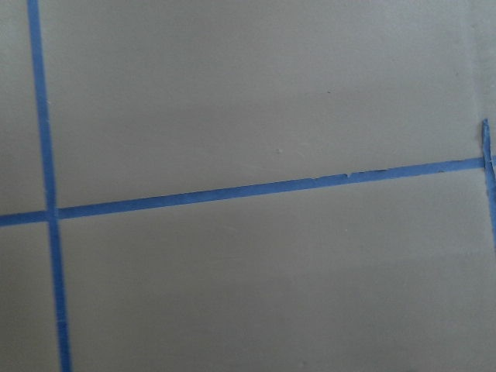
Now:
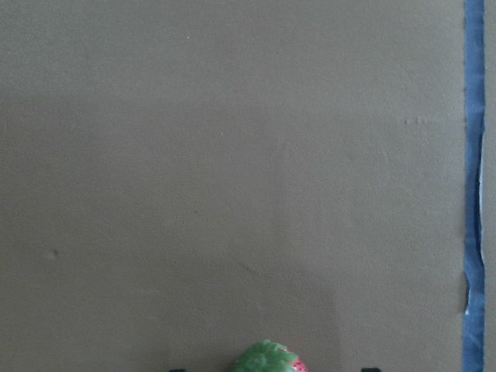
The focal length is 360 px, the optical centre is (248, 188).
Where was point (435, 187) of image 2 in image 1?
[485, 282]
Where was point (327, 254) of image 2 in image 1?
[440, 328]
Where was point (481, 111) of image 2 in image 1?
out of view
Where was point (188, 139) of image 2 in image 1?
[358, 285]
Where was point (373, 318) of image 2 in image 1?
[467, 353]
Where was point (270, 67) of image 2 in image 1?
[391, 235]
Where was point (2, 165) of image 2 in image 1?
[261, 321]
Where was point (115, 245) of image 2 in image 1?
[334, 349]
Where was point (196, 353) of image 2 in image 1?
out of view
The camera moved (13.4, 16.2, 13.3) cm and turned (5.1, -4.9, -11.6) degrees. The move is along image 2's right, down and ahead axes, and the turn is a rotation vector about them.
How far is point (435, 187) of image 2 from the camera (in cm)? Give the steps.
In image 1: (485, 282)
Lens distortion: small
Corrected for the turn = (485, 282) rotated by (-5.1, 4.9, 11.6) degrees = (511, 378)
Parallax in y = 378 - 187 = 191 px
Pixels from centre = 378 - 188 = 190 px
Depth = (focal length * move down - pixels from centre * move ahead) / parallax = (360 * 16.2 - 190 * 13.3) / 191 = (5832 - 2527) / 191 = 3305 / 191 = 17.3 cm
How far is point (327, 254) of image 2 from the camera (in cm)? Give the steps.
In image 1: (440, 328)
Lens distortion: small
Corrected for the turn = (440, 328) rotated by (-5.1, 4.9, 11.6) degrees = (452, 418)
Parallax in y = 418 - 254 = 164 px
Pixels from centre = 418 - 188 = 230 px
Depth = (focal length * move down - pixels from centre * move ahead) / parallax = (360 * 16.2 - 230 * 13.3) / 164 = (5832 - 3059) / 164 = 2773 / 164 = 16.9 cm
